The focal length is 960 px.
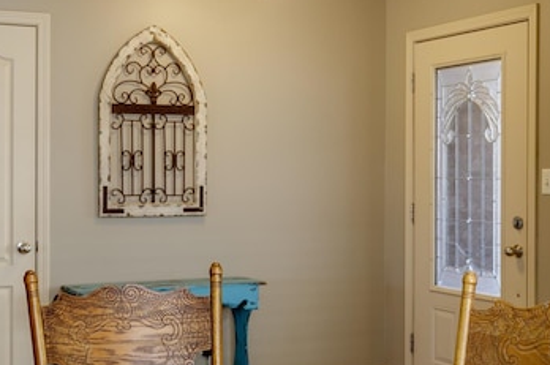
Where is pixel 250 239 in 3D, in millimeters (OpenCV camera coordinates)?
(-138, 320, 5363)

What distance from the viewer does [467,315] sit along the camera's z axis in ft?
7.05

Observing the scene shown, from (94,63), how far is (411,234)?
2.01 metres

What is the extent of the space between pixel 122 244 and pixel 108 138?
0.56 metres

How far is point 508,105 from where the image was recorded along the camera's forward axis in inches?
190

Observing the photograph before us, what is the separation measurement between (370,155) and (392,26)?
2.49 ft

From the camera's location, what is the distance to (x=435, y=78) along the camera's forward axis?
5.31 meters

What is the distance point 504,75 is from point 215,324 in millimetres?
2943

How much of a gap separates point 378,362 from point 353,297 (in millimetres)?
440

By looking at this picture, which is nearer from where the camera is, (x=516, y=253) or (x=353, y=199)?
(x=516, y=253)

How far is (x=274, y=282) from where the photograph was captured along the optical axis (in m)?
5.43

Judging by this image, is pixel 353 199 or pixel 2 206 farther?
pixel 353 199

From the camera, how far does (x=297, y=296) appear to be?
18.0 feet

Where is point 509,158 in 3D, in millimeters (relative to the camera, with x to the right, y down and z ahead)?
(1154, -114, 4800)

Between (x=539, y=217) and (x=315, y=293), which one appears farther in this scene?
(x=315, y=293)

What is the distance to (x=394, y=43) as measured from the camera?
18.5ft

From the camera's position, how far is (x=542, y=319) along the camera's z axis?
2056 millimetres

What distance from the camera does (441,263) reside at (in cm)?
529

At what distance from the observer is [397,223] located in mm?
5601

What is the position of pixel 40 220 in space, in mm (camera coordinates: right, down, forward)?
(-1200, 193, 4830)

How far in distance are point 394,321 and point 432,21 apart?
5.68ft
